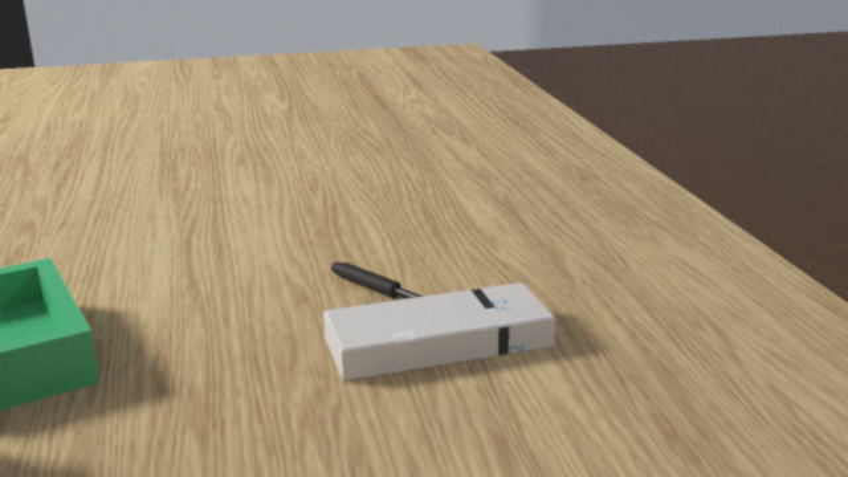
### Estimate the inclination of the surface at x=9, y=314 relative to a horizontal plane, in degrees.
1

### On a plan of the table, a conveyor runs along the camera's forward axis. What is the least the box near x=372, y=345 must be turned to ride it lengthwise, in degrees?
73

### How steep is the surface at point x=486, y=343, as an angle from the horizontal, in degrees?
90

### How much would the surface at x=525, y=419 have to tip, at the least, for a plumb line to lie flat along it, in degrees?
90

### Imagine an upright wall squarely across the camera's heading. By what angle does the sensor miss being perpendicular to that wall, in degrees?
67

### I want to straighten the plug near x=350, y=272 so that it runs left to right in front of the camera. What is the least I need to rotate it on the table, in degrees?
40

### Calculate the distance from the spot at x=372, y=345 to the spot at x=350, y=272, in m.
0.08

